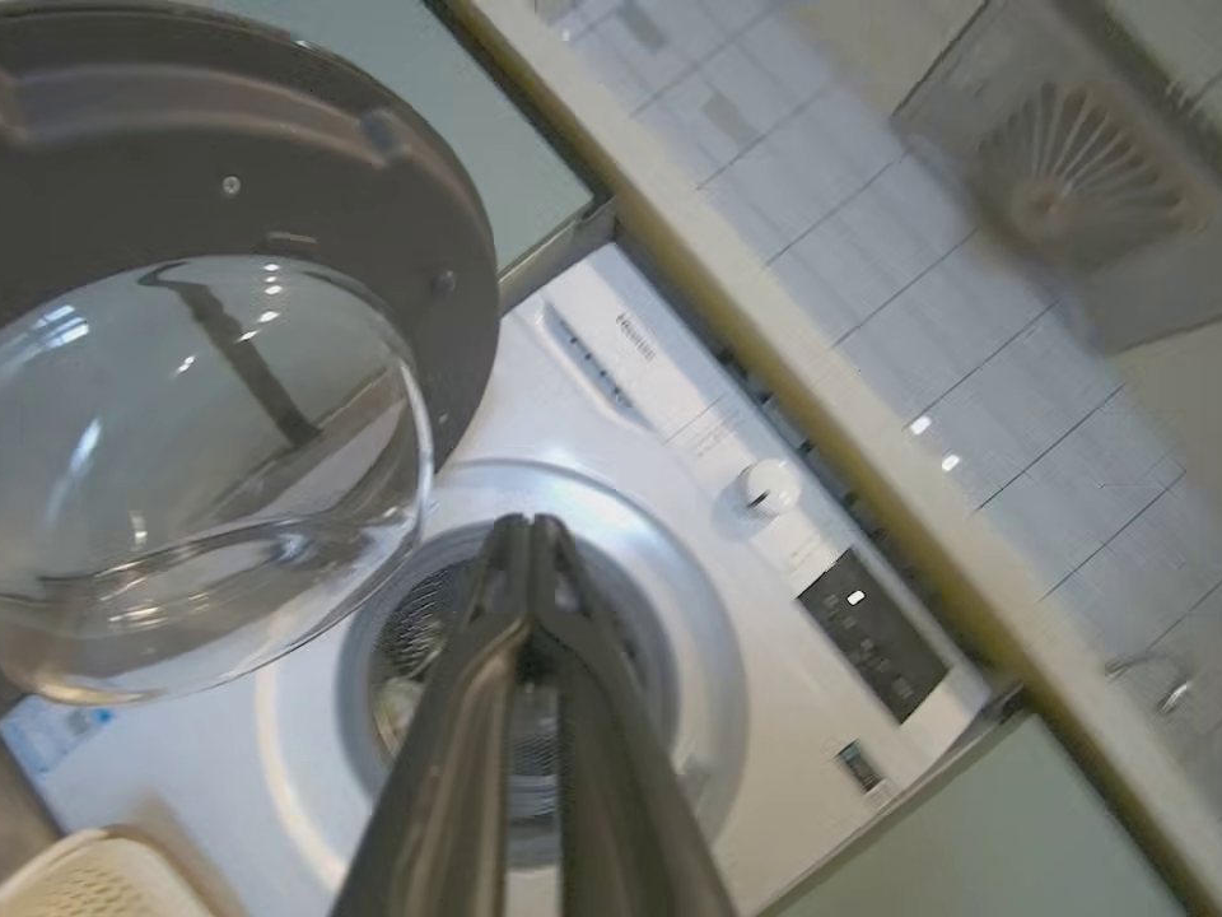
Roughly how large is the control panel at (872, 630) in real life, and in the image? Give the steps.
Real span ≈ 14.5 cm
Edge pixels: (824, 572), (926, 697)
Span in the image = √((926 - 824)² + (697 - 572)²) = 161 px
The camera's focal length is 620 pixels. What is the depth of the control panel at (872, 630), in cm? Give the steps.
Depth = focal length × real span / span in the image = 620 × 14.5 / 161 = 55.8 cm
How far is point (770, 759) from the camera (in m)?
0.561
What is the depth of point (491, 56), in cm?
65.3
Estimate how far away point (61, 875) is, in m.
0.486
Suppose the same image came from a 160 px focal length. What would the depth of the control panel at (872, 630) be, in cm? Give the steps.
Depth = focal length × real span / span in the image = 160 × 14.5 / 161 = 14.4 cm
